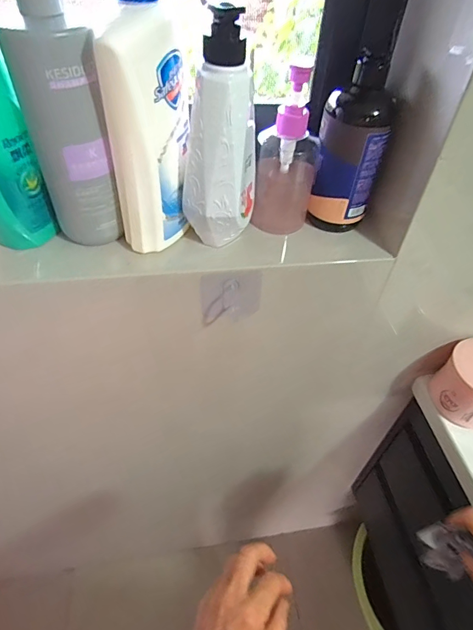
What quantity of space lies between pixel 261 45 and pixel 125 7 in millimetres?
227

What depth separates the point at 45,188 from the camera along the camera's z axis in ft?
1.301

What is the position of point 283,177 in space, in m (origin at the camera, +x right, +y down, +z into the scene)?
(0.050, -0.145, 0.430)

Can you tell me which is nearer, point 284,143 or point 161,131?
point 161,131

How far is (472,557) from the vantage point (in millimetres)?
401

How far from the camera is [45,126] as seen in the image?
337 mm

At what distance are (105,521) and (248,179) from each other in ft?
3.852

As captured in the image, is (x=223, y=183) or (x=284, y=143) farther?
(x=284, y=143)

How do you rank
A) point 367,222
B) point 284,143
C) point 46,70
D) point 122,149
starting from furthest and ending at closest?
point 367,222, point 284,143, point 122,149, point 46,70

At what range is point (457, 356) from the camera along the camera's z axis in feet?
1.748

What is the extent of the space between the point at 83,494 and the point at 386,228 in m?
1.188

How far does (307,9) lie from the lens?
43.8 centimetres

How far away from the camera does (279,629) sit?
0.364 meters

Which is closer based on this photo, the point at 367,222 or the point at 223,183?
the point at 223,183

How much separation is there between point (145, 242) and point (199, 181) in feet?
0.271

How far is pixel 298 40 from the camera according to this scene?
45.9 centimetres

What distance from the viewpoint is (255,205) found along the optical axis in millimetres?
447

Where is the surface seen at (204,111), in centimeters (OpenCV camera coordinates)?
(-2.6, -16.9, 34.1)

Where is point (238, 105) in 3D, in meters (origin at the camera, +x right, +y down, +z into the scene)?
(0.002, -0.171, 0.337)

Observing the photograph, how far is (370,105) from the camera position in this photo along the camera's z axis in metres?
0.385

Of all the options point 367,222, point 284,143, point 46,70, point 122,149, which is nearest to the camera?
point 46,70

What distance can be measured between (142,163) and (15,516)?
1.233 metres

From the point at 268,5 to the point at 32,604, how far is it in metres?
1.425
